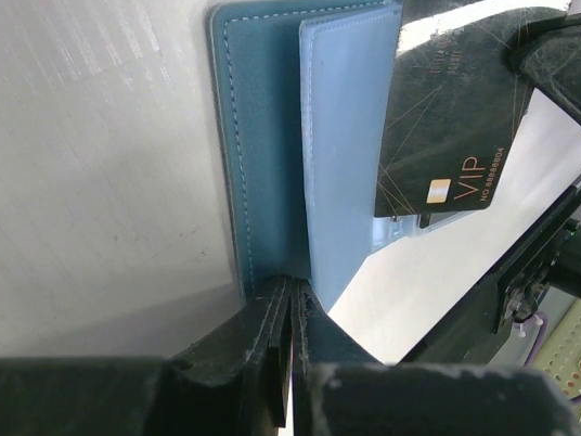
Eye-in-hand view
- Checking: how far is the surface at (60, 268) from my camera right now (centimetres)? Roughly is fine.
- 10 cm
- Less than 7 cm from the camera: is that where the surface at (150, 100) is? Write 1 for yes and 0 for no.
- 0
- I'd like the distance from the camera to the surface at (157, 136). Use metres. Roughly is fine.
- 0.11 m
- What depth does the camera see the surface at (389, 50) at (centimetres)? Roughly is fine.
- 13 cm
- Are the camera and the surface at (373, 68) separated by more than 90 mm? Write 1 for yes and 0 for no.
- 1
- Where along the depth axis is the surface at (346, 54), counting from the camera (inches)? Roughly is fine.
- 5 in
